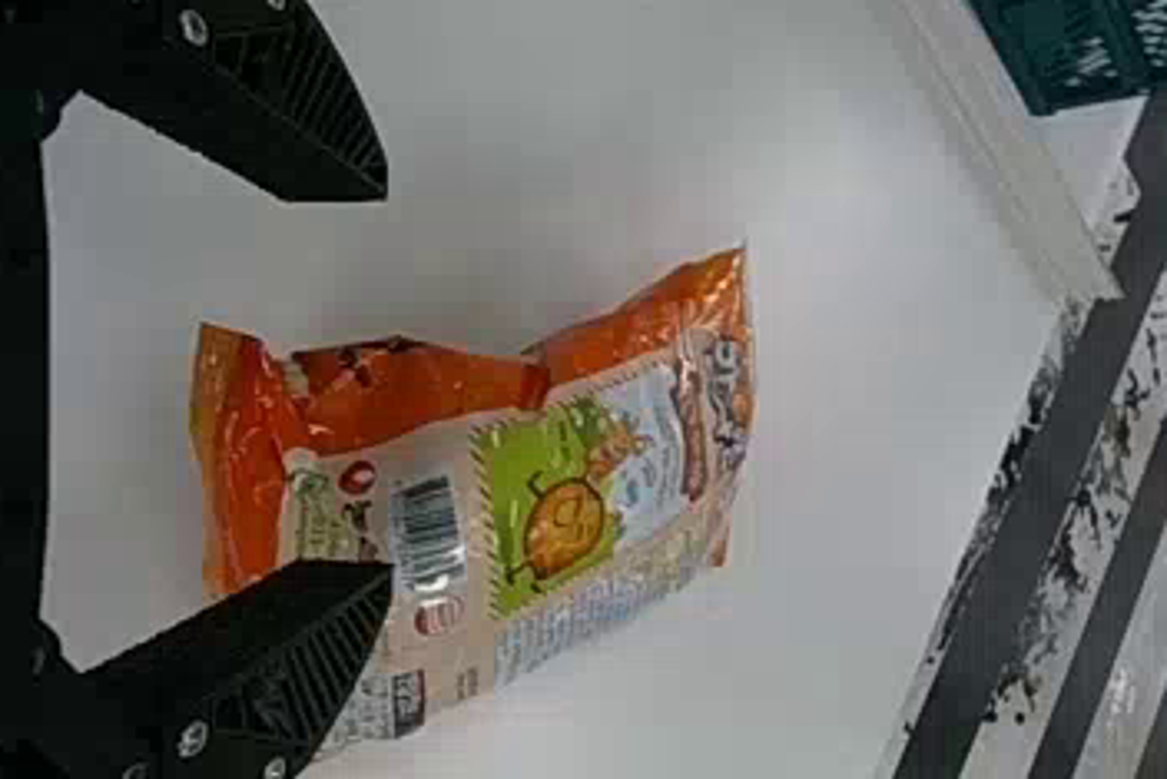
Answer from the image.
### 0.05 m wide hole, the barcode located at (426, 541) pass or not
yes

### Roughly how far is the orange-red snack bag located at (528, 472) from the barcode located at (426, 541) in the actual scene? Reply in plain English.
About 0.038 m, straight-line.

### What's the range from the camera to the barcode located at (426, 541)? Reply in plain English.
Approximately 0.221 m.

